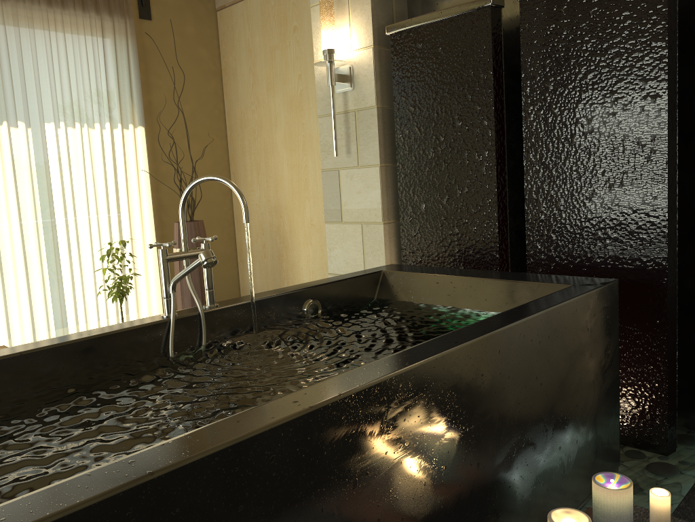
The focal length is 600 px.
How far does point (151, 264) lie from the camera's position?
168 inches

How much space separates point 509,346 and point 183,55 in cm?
366

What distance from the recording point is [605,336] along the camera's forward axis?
6.86ft

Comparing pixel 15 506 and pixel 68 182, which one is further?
pixel 68 182

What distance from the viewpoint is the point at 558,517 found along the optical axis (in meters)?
1.41

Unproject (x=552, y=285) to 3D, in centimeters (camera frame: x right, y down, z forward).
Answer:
(74, 12, 216)

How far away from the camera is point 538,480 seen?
177cm

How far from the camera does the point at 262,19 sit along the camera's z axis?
424 centimetres

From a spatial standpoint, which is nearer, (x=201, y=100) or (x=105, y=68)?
(x=105, y=68)

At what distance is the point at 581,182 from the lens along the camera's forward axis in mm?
2489

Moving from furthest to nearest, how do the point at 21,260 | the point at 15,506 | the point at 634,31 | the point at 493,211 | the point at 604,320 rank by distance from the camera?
the point at 21,260, the point at 493,211, the point at 634,31, the point at 604,320, the point at 15,506

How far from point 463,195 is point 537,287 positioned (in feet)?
2.70

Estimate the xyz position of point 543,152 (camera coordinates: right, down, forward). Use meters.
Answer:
(0.84, -0.43, 2.59)

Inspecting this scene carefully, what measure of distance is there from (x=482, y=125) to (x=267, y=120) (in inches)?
79.0

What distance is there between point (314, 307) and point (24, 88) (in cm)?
249

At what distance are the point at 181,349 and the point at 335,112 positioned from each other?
1734mm

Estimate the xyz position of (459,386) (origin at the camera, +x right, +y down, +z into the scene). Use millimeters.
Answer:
(272, 326, 1459)

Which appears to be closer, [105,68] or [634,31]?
[634,31]

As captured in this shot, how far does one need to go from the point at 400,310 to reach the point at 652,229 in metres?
1.02

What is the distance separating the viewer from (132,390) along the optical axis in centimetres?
163

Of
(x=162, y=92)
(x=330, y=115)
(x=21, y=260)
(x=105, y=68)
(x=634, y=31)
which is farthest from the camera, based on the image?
(x=162, y=92)

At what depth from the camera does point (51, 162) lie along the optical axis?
3764 mm

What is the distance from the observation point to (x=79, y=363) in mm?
1769
